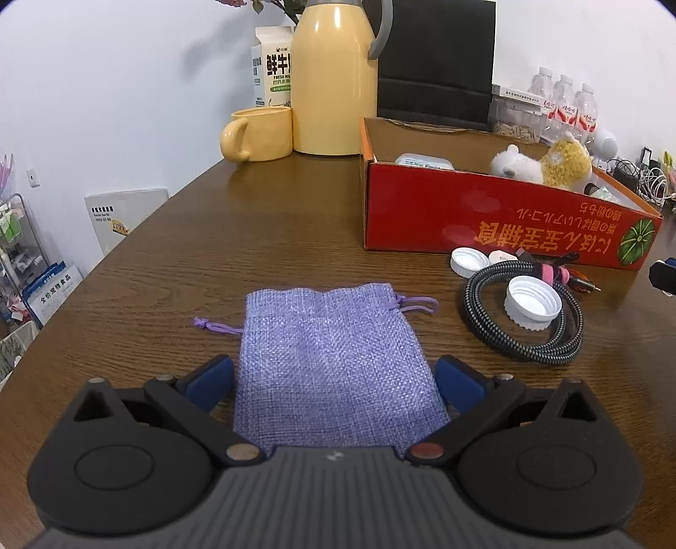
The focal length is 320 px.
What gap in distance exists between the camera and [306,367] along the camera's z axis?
0.494 feet

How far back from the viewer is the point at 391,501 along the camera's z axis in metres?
0.045

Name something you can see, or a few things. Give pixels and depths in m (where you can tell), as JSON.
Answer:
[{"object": "flat purple drawstring pouch", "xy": [334, 359], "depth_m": 0.155}, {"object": "coiled braided cable", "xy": [488, 331]}, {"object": "yellow thermos", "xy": [334, 80], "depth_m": 0.388}]

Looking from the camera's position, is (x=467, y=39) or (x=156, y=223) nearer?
(x=156, y=223)

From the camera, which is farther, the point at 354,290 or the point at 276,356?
the point at 354,290

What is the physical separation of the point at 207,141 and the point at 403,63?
1.721 ft

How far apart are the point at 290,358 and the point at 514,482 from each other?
4.84 inches

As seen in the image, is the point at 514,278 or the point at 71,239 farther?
the point at 71,239

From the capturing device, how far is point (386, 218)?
0.225 meters

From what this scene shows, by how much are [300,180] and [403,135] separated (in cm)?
15.4

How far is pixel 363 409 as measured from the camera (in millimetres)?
132

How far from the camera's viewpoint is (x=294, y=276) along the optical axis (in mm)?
222

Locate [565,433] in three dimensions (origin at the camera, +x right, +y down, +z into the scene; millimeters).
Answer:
(55, 36, 54)

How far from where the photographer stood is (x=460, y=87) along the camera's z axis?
47.7cm

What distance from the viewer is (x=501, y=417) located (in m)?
0.072

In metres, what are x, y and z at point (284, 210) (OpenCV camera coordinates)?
(-0.052, -0.072, 0.307)

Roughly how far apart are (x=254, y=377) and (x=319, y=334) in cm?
4.3

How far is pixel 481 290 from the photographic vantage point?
0.623ft
